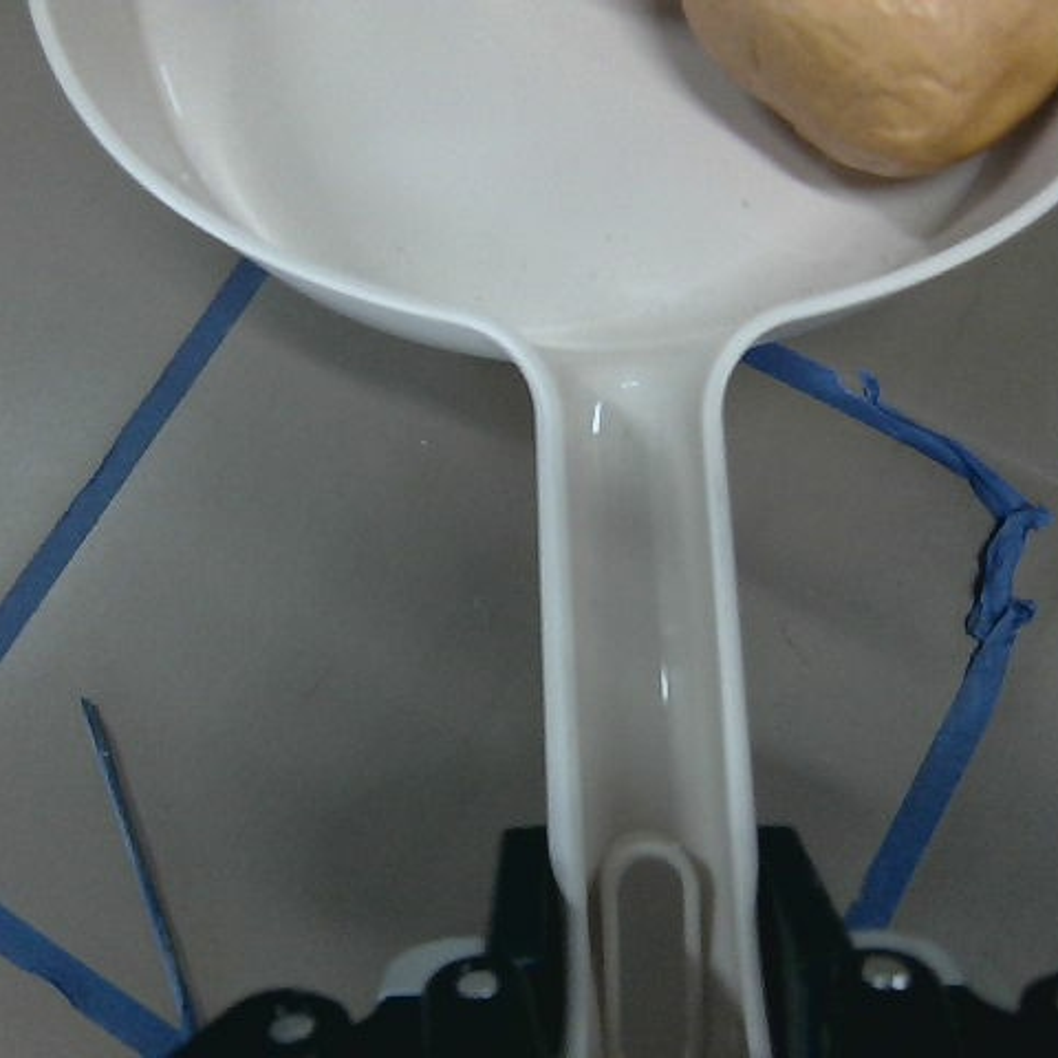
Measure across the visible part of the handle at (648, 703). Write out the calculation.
Physical span ≈ 2.7 cm
Edges: (548, 708), (741, 700)
Span in the image = sqrt((741 - 548)^2 + (708 - 700)^2) = 193 px
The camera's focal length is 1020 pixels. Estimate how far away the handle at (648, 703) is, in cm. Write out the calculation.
Distance = focal length * physical span / span in the image = 1020 * 2.7 / 193 = 14.3 cm
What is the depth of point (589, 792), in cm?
14.8
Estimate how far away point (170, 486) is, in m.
0.292
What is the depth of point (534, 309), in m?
0.221
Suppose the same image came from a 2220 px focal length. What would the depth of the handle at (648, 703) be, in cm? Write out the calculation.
Distance = focal length * physical span / span in the image = 2220 * 2.7 / 193 = 31.1 cm
